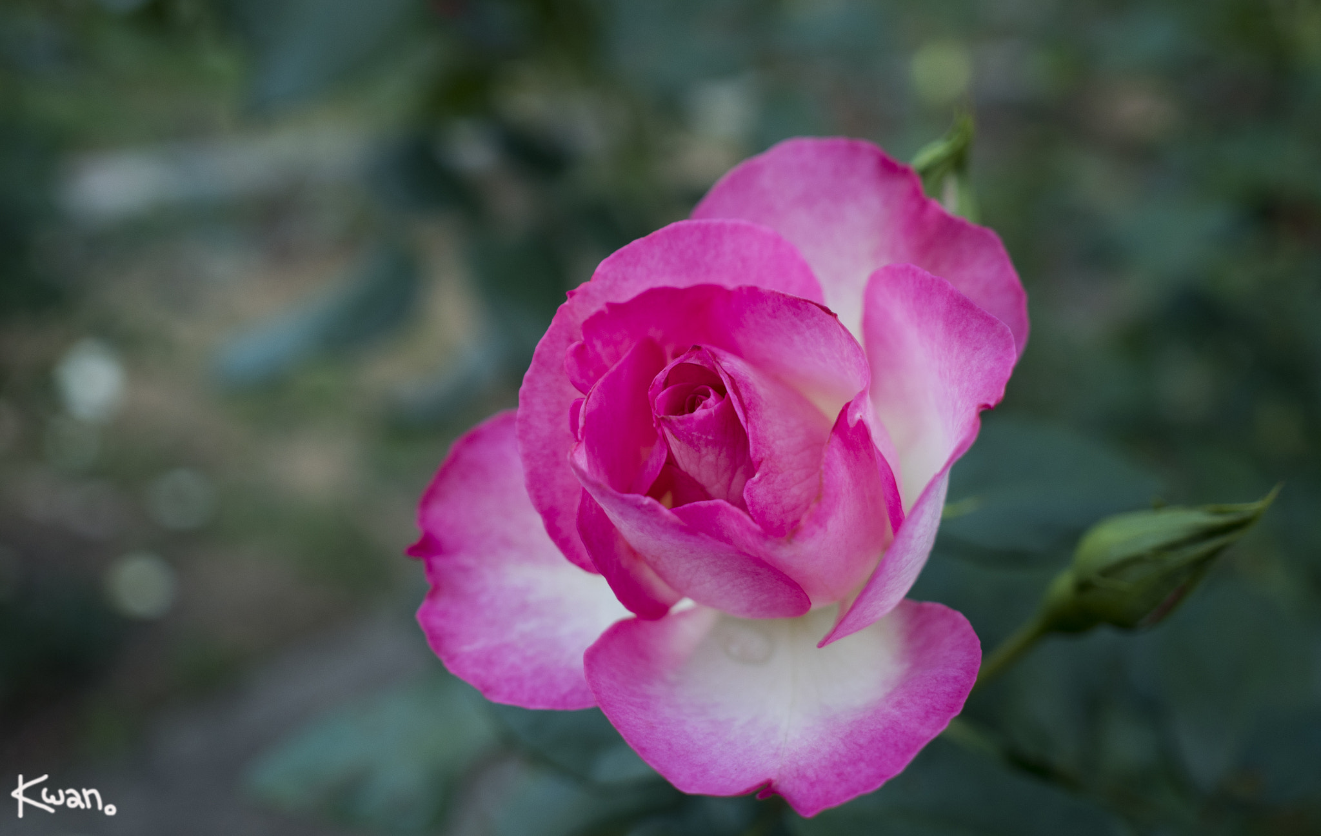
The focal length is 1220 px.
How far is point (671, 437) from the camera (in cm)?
15.5
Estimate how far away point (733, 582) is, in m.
0.154
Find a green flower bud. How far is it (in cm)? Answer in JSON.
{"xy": [1142, 566], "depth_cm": 17.2}
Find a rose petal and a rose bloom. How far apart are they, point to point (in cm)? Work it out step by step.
Rose petal: pixel (782, 699), depth ≈ 16.0 cm
Rose bloom: pixel (737, 482), depth ≈ 15.8 cm
Difference across the image ≈ 2.9 cm
Depth difference = 16.0 − 15.8 = 0.2 cm
Distance = √(difference across the image² + depth difference²) = √(2.9² + 0.2²) = 2.9 cm
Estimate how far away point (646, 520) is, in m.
0.145
